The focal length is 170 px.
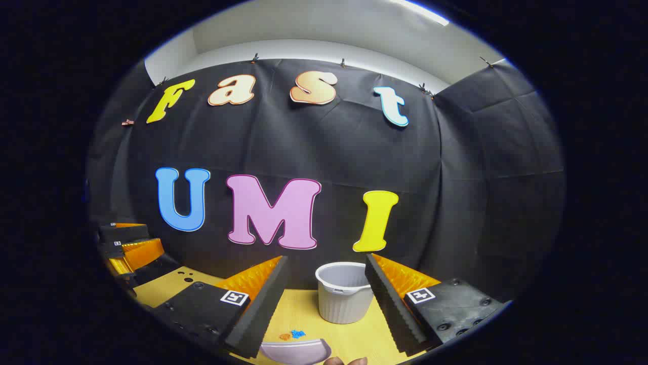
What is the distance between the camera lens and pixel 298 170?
645 mm

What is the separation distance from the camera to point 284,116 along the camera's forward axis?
0.642 metres

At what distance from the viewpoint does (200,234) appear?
21.14 inches

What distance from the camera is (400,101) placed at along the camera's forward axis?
2.616 feet

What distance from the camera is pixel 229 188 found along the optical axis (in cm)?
61.4

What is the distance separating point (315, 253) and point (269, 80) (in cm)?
99.4

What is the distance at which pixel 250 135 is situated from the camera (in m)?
0.630

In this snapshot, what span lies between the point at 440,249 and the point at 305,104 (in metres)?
1.154

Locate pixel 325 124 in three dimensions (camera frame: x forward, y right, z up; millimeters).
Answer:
(671, 1, 312)

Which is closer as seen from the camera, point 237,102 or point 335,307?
point 335,307

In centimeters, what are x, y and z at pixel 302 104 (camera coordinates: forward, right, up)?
(65.8, -10.4, 43.0)

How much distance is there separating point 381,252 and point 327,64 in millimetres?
1251

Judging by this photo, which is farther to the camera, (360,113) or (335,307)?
(360,113)

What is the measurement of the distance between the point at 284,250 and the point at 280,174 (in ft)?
1.208

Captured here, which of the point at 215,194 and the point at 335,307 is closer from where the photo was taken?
the point at 335,307

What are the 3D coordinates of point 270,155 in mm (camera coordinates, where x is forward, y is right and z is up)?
(628, -224, 145)

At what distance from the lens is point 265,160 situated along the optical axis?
626 millimetres

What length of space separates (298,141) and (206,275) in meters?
0.902

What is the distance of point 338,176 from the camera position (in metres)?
0.680

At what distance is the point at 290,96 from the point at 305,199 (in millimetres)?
551

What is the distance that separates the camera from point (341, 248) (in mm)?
677
